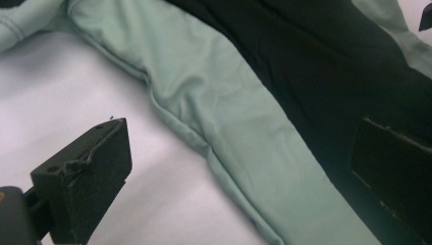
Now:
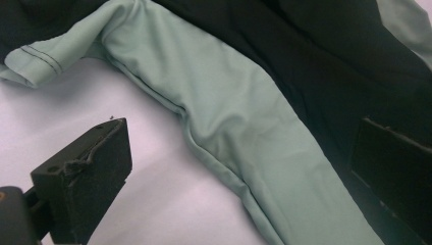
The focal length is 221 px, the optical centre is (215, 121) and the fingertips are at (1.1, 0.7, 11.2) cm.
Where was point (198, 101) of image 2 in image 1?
[159, 65]
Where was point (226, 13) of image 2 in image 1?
out of view
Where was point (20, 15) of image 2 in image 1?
out of view
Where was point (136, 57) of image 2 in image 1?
[100, 27]
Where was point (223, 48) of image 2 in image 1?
[187, 18]
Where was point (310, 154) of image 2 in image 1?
[273, 117]
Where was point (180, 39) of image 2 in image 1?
[145, 10]
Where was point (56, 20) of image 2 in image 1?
out of view
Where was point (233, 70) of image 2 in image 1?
[195, 38]
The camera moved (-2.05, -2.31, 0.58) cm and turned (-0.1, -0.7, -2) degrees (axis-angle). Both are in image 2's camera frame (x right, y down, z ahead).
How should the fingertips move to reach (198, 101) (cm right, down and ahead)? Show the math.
Match in image 1: (159, 65)
Lens distortion: small
Corrected for the turn = (159, 65) rotated by (0.1, 0.7, 2) degrees = (164, 63)
Disparity in y = 63 - 101 = -38 px
Pixels from centre = 63 - 121 = -58 px
Depth = (focal length * move down - pixels from centre * move ahead) / disparity = (221 * (-2.31) - (-58) * 0.58) / (-38) = (-510.51 - (-33.64)) / (-38) = -476.87 / (-38) = 12.5 cm
Right of the camera = (x - centre x) * depth / focal length = (198 - 215) * 12.5 / 221 = -1.0 cm
Down from the camera = (y - centre y) * depth / focal length = (101 - 121) * 12.5 / 221 = -1.1 cm
From the fingertips = (right, down, depth) - fingertips = (-1.0, -1.1, 12.5) - (1.1, 0.7, 11.2) = (-2.1, -1.8, 1.3) cm
Would the fingertips close on that exact spot? no
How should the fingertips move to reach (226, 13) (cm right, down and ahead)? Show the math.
Match in image 1: out of view, so can't triangulate
Estimated depth ~ 16.2 cm
Right of the camera = (x - centre x) * depth / focal length = (226 - 215) * 16.2 / 221 = 0.8 cm
Down from the camera = (y - centre y) * depth / focal length = (13 - 121) * 16.2 / 221 = -7.9 cm
From the fingertips = (right, down, depth) - fingertips = (0.8, -7.9, 16.2) - (1.1, 0.7, 11.2) = (-0.3, -8.6, 5.0) cm
Would the fingertips close on that exact spot? no
